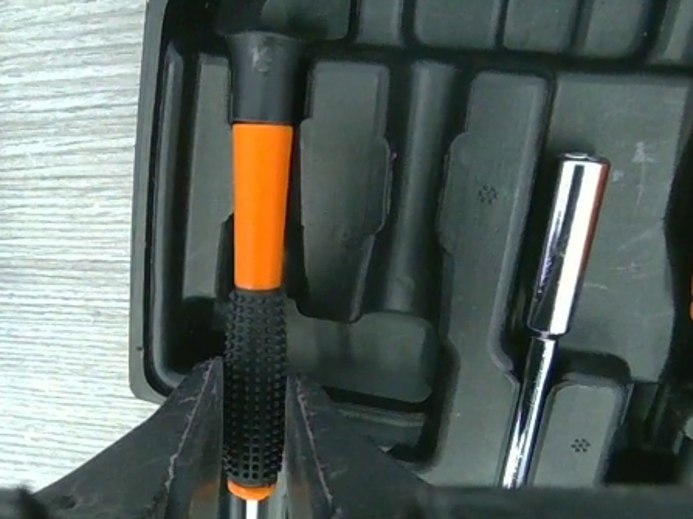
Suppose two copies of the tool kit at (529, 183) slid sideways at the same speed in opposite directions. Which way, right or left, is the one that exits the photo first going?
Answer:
right
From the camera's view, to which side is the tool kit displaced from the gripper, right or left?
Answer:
right
